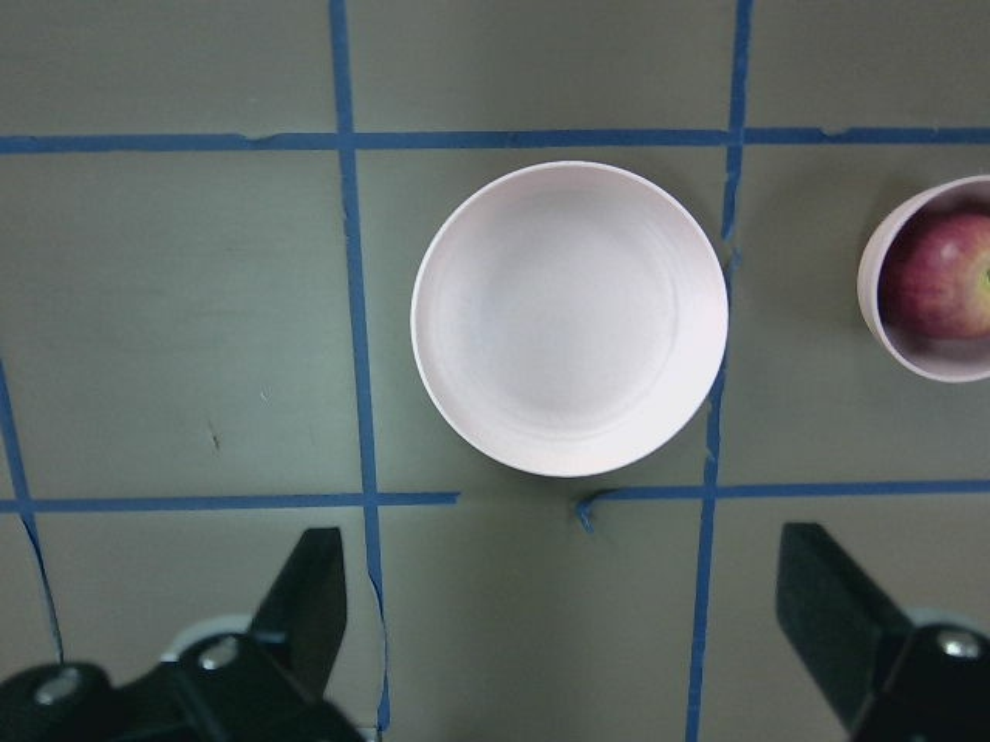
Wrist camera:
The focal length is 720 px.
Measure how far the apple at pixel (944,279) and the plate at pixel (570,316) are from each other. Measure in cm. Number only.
21.8

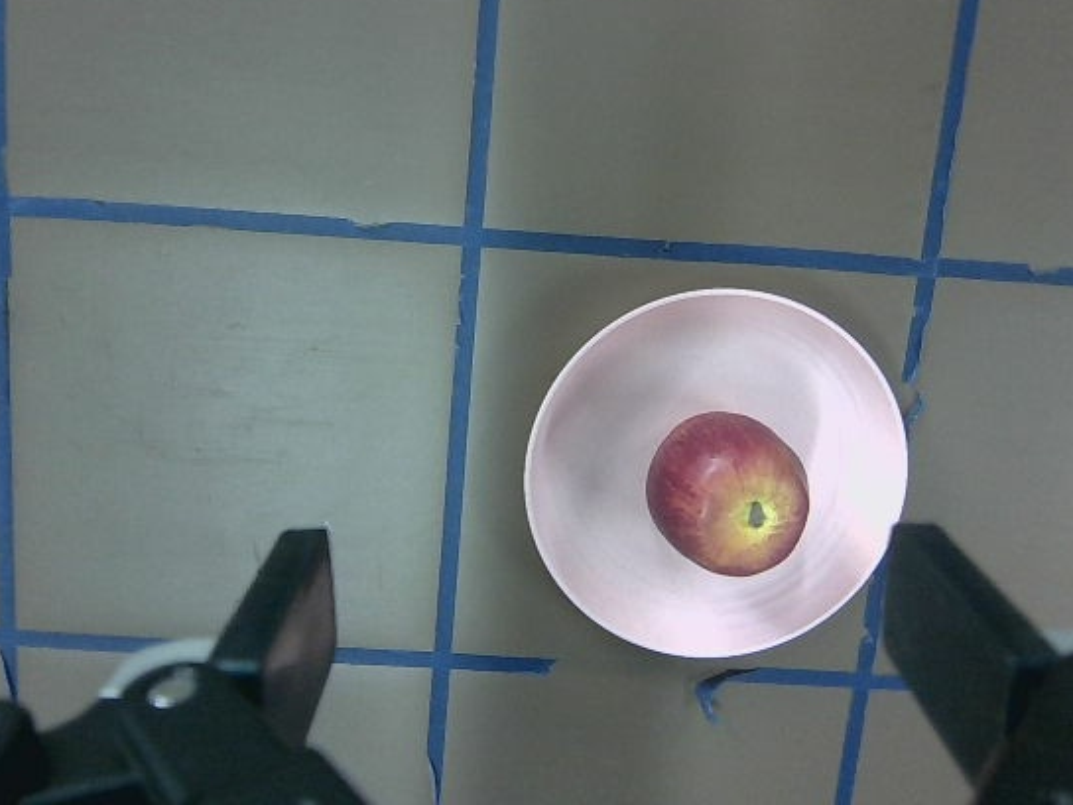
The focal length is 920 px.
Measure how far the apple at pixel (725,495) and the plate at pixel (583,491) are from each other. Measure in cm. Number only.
9.3

